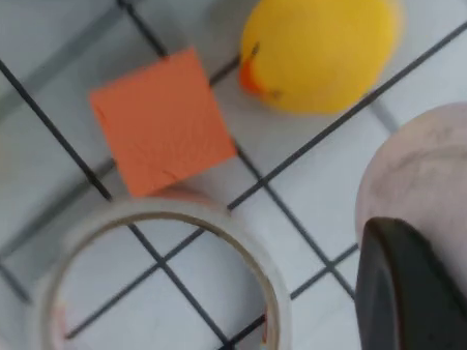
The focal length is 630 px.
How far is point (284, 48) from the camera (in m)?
0.20
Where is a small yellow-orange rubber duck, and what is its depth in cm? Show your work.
Location: (320, 36)
Edge pixels: (250, 18), (385, 64)
Size in pixels = √((385 − 250)² + (64 − 18)²) = 143 px
Physical size ≈ 4.8 cm
Depth = focal length × physical size / size in pixels = 630 × 4.8 / 143 = 21.1 cm
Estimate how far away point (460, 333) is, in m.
0.08
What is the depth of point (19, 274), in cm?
24.7
